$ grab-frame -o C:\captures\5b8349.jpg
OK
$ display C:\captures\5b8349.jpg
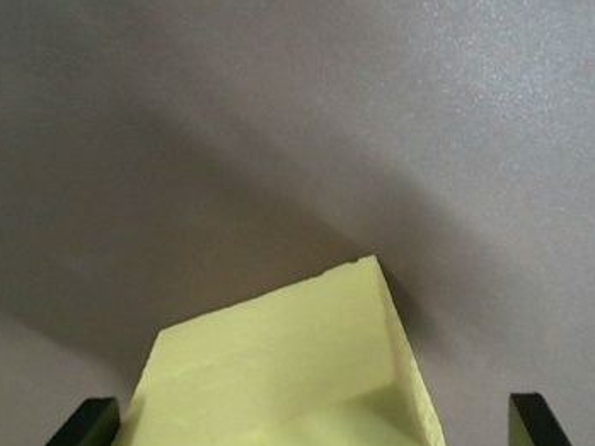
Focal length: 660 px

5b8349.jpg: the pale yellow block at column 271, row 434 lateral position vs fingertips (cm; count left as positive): +0.6
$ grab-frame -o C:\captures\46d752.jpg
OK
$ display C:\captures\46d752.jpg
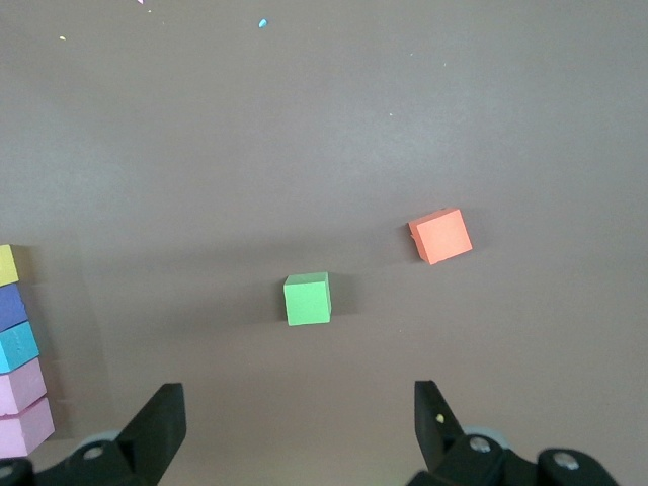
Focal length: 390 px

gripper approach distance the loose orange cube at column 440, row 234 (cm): 37.1
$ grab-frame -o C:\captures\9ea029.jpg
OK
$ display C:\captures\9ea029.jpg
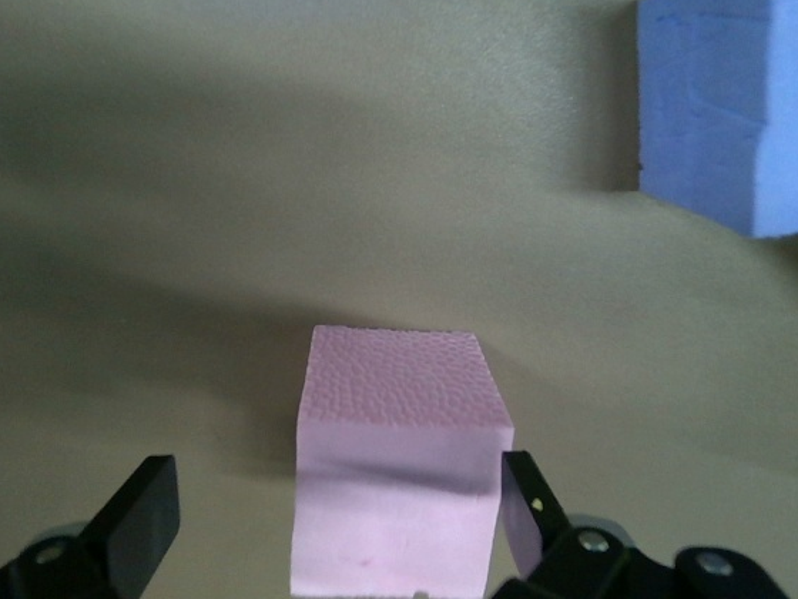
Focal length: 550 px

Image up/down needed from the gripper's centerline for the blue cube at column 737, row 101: up
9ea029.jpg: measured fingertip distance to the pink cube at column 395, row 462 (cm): 2.1
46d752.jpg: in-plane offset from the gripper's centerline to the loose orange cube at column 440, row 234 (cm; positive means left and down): (-16.9, -3.1)
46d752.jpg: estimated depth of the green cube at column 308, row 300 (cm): 54.9
